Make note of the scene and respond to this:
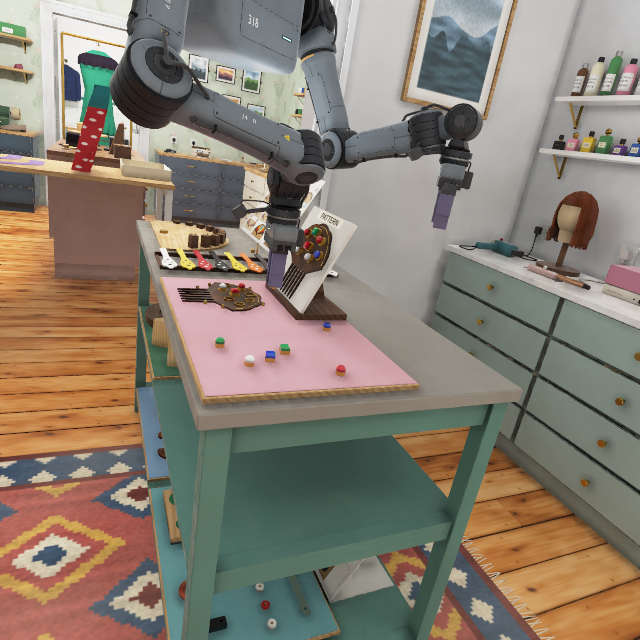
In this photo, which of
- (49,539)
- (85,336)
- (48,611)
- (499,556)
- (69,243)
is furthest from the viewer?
(69,243)

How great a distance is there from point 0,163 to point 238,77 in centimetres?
408.3

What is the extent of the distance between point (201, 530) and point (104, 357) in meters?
1.94

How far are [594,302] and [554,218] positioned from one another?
2.051ft

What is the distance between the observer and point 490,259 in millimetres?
2270

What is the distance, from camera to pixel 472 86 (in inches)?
89.39

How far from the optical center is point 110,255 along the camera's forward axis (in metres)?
3.49

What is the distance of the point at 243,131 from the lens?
76.8 cm

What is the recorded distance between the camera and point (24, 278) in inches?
130.83

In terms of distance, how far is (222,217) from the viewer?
6.05 m

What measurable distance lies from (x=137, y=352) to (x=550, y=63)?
242.7cm

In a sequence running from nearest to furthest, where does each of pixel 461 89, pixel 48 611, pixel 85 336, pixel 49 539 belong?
pixel 48 611 → pixel 49 539 → pixel 461 89 → pixel 85 336

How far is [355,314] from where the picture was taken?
1178 mm

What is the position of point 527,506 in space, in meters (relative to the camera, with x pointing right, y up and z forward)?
(0.822, -0.739, 1.889)

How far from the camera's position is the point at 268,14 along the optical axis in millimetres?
1011

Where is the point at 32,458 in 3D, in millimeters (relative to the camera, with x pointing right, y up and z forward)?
(-1017, -490, 1688)

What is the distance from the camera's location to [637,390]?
161.8 centimetres

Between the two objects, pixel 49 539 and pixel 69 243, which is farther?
pixel 69 243

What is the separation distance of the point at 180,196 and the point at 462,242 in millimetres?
4136

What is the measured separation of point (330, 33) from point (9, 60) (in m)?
5.44

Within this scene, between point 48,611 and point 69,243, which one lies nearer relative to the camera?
point 48,611

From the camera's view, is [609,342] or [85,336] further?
[85,336]

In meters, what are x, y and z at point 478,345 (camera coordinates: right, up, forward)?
(0.763, -0.123, 2.297)
